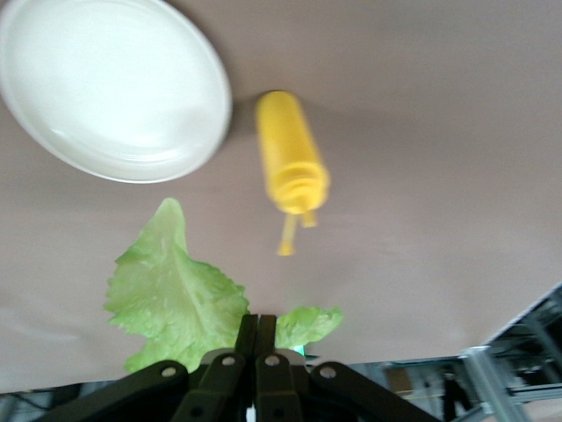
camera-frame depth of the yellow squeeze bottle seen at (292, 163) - 10.5 in
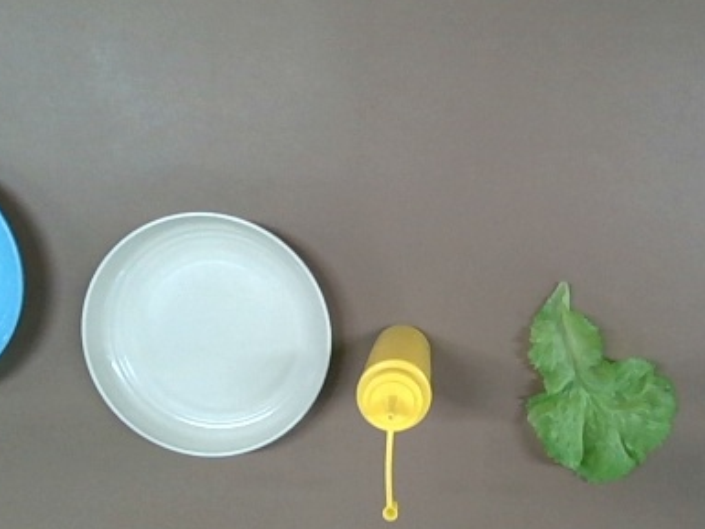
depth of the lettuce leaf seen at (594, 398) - 21.9 in
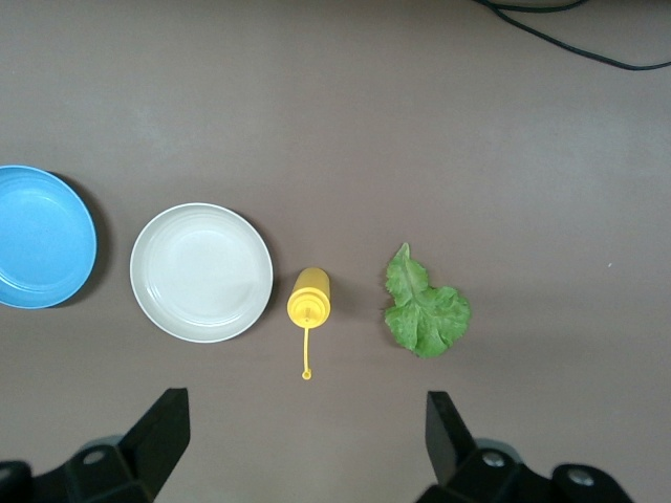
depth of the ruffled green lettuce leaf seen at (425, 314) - 23.1 in
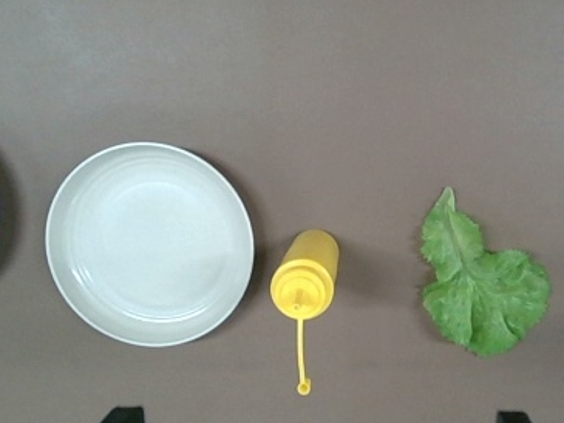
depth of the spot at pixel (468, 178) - 22.0 in
